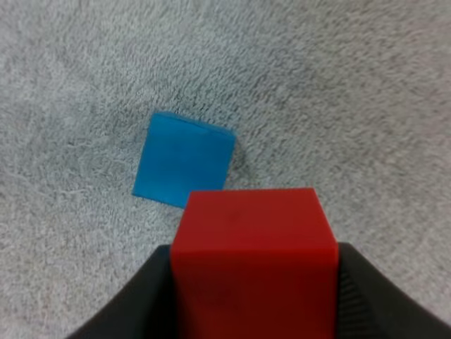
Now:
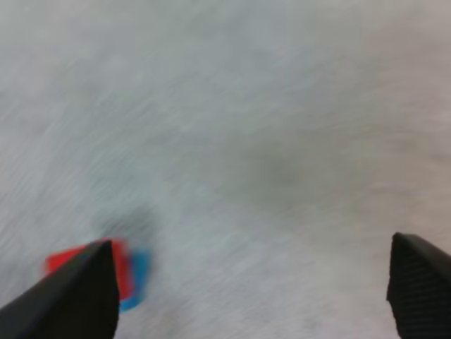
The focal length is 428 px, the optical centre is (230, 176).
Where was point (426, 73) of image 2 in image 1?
out of view
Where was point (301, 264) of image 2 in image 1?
[439, 187]
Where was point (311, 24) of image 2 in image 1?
out of view
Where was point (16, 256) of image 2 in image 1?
[30, 103]
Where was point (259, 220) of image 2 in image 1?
[398, 116]
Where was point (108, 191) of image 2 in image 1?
[180, 29]
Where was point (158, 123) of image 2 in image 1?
out of view
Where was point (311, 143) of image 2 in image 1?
out of view
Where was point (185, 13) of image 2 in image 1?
out of view
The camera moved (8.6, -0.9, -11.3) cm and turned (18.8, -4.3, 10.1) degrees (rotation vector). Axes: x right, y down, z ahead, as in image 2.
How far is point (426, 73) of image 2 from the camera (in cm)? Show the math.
Match in image 1: out of view, so can't triangulate
Estimated depth: about 34.6 cm
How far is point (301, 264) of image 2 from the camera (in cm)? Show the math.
Match in image 1: (439, 187)
Lens distortion: small
Without the rotation = (439, 187) rotated by (-18.8, 4.3, -10.1) degrees = (504, 292)
Shift in x = 504 - 301 = 203 px
Pixels from centre = 504 - 230 = 274 px
Depth = (focal length * move right - pixels from centre * move ahead) / shift = (428 * 8.6 - 274 * (-11.3)) / 203 = (3680.8 - (-3096.2)) / 203 = 6777 / 203 = 33.4 cm
